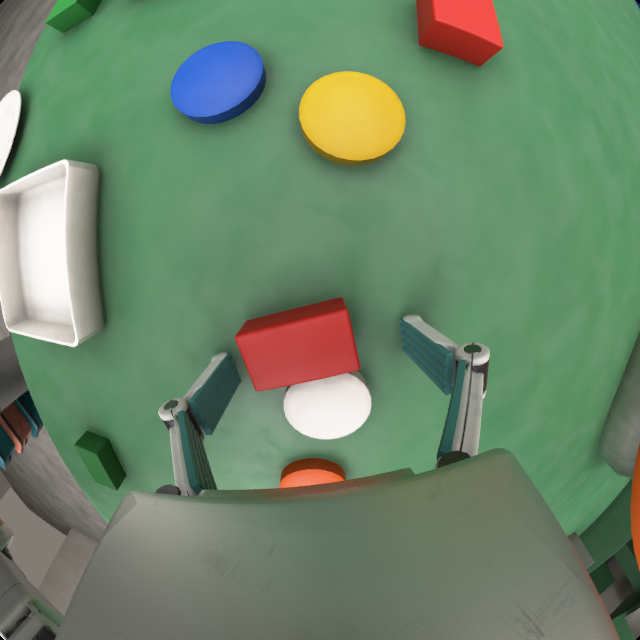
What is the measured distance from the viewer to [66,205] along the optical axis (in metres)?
0.106

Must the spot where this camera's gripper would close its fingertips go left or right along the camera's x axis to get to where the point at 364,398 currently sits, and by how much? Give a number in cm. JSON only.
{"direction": "right", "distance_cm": 3.1}

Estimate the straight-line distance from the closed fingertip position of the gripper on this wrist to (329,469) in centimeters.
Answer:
10.6

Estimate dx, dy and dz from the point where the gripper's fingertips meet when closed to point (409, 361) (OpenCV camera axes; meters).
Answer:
(0.064, 0.006, 0.011)

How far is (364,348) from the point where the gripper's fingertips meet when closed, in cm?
3.2

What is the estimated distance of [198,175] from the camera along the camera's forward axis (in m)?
0.139

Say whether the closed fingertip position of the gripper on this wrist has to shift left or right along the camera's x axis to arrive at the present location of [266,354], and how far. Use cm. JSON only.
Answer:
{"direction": "left", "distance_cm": 2.8}

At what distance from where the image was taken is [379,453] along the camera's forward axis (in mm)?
211

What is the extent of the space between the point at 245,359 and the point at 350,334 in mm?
60

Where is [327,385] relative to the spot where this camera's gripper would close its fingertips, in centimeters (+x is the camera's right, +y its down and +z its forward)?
(0.6, 1.8, -0.3)

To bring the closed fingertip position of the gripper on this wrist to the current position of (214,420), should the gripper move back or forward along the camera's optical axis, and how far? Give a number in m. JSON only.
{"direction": "back", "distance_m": 0.034}

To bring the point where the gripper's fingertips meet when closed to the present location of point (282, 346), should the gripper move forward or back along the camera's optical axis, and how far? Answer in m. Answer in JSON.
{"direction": "back", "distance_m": 0.026}

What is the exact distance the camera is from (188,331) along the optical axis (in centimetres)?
17.2

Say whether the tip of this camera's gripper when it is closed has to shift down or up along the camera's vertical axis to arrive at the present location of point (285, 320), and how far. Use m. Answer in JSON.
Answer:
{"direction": "up", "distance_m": 0.023}

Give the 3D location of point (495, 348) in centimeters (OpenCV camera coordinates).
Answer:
(13.7, 2.2, 18.1)

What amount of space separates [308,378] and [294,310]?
0.134 ft

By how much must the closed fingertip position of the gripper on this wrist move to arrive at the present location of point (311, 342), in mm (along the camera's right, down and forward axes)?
(-3, -11, -26)

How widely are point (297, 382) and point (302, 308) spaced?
0.044 meters

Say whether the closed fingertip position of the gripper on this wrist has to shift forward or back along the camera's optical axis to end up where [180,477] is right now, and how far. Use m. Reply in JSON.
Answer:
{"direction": "back", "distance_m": 0.089}

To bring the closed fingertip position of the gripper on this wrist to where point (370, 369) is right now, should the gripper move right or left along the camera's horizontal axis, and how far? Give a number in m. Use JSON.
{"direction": "right", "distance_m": 0.036}
